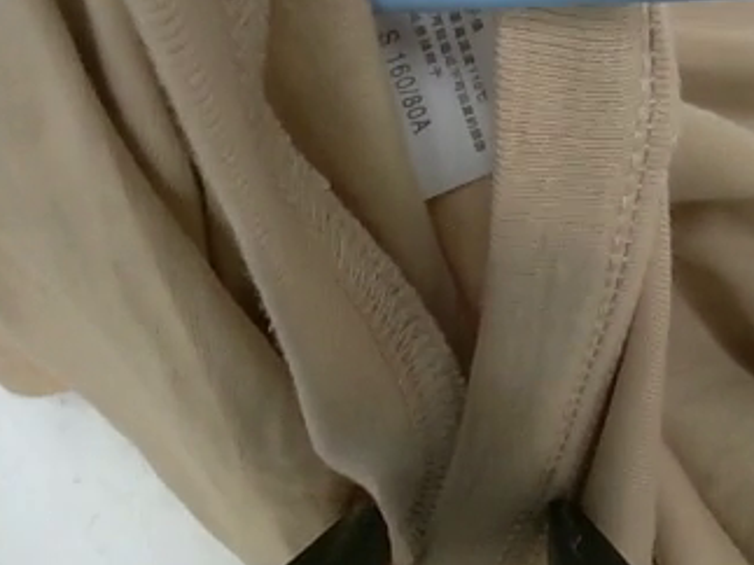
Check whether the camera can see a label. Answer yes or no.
yes
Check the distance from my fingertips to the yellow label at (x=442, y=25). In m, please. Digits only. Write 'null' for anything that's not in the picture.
null
